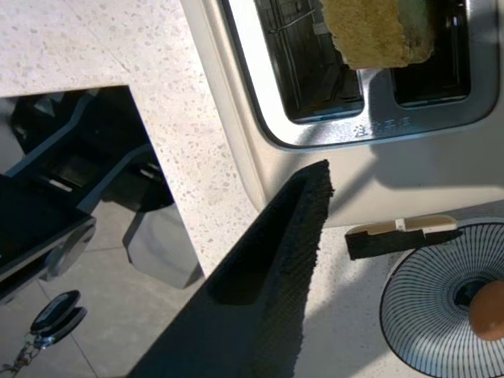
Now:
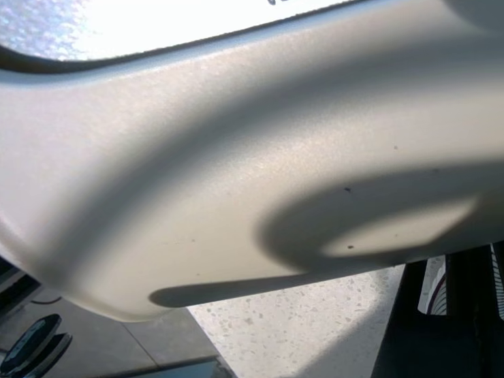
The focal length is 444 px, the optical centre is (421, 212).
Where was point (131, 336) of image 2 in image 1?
[77, 346]
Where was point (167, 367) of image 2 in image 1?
out of view
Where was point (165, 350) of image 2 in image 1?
[109, 363]
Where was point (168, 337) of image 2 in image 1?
[116, 350]
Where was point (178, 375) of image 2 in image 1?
out of view
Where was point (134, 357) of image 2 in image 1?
[75, 369]
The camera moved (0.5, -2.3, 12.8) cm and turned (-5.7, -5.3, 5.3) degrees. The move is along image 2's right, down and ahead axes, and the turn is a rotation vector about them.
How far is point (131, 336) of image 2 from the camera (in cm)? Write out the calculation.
Same point in image 1: (77, 346)
Lens distortion: small
With the camera's turn undone = (77, 346) rotated by (5.7, 5.3, -5.3) degrees = (157, 319)
Shift in x = 157 - 131 = 26 px
Pixels from centre = 157 - 421 = -264 px
Depth = (focal length * move right - pixels from centre * move ahead) / shift = (444 * 0.5 - (-264) * 12.8) / 26 = (222 - (-3379.2)) / 26 = 3601.2 / 26 = 138.5 cm
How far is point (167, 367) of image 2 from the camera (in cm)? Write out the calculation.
Same point in image 1: out of view, so can't triangulate
Estimated depth: about 147.4 cm
